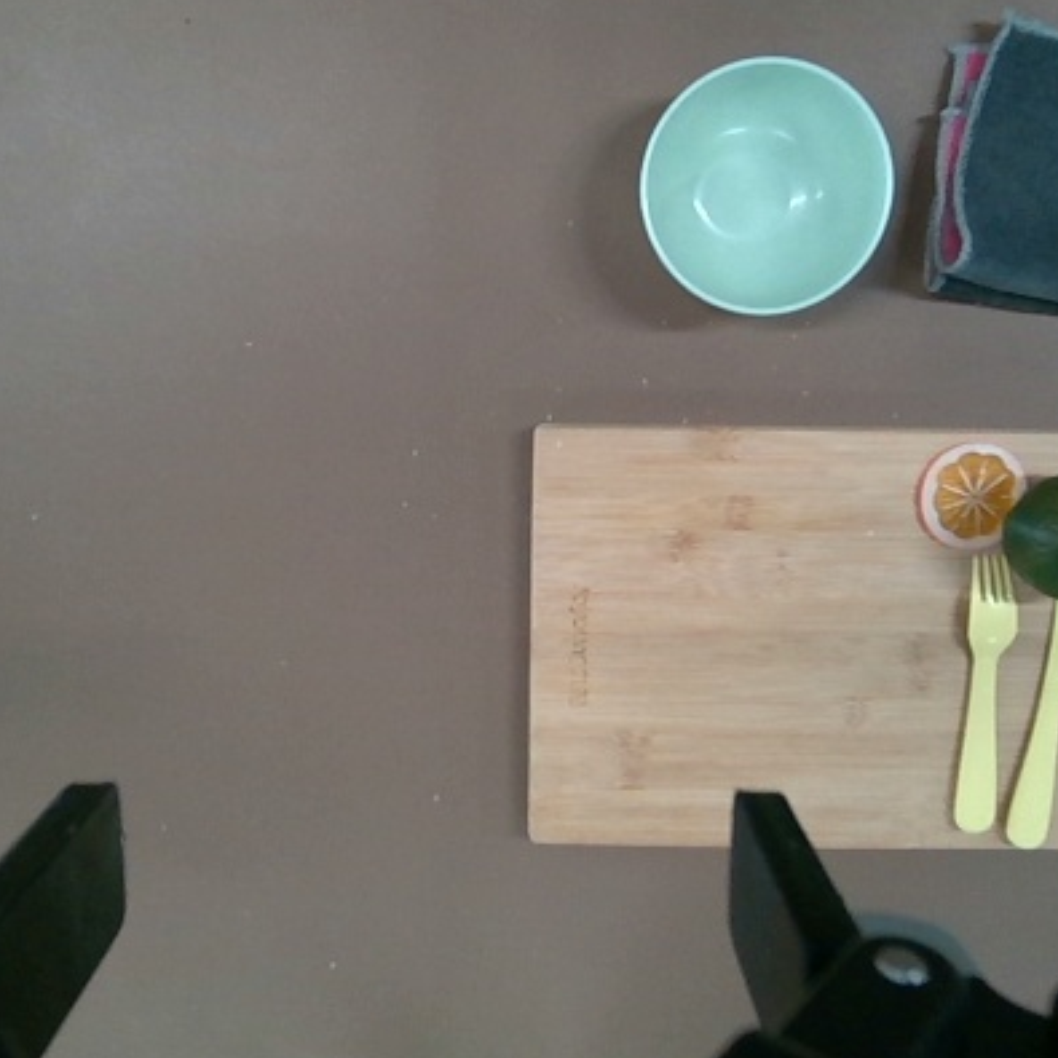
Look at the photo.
If the hand sits mid-frame, which side of it, left or right, has more room to spare because of the bowl at pixel <770, 178>?
1. right
2. left
2

In photo terms, if a rope tied to the wooden cutting board at pixel <745, 622> is pulled rightwards, does the wooden cutting board at pixel <745, 622> move away from the centre or toward the centre?
1. away from the centre
2. toward the centre
1

If this photo were printed as a transparency, would the wooden cutting board at pixel <745, 622> appear on the left or right when viewed face-up?
1. right
2. left
1

